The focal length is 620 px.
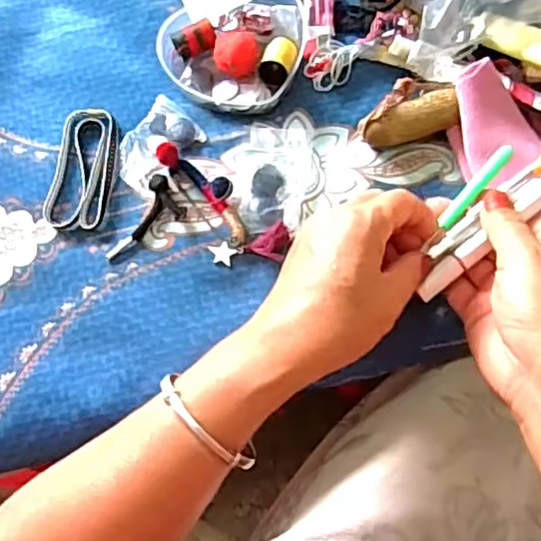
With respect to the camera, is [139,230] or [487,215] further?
[139,230]

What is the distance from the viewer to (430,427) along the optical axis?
1.329 ft

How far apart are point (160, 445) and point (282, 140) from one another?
8.73 inches

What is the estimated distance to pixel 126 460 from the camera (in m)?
0.31

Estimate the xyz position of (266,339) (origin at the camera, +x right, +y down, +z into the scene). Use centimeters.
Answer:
(-0.3, 3.5, 31.9)

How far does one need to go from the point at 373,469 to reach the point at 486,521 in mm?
74

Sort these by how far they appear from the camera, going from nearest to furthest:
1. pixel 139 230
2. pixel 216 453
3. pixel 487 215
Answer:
pixel 216 453 < pixel 487 215 < pixel 139 230

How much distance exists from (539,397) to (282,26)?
299 millimetres

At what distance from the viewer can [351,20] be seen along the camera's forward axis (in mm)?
442

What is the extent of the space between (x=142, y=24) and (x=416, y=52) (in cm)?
20.1

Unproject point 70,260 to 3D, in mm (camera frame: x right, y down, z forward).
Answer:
(-134, -7, 412)

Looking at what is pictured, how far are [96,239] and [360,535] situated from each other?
0.25 m

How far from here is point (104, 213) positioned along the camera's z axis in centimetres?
41.6

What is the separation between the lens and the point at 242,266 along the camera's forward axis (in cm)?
40.7

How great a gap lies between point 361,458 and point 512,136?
23.0cm

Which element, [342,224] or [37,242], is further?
[37,242]

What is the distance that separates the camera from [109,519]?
0.968 feet

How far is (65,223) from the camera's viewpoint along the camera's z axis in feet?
1.36

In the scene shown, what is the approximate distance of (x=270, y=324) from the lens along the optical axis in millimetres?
322

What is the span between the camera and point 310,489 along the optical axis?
0.43 metres

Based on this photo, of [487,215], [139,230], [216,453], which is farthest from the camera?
[139,230]

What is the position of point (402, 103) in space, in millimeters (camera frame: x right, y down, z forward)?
(87, -110, 411)

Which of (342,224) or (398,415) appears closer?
(342,224)
